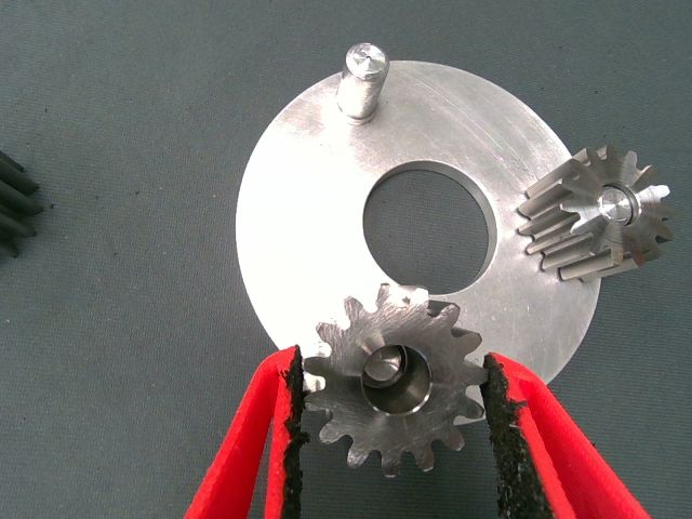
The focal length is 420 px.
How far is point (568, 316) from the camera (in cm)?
15.1
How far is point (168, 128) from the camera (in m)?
0.149
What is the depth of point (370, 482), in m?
0.135
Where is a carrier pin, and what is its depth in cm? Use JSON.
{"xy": [378, 367], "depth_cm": 9.2}
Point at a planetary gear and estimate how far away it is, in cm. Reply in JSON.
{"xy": [395, 390], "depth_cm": 9.2}
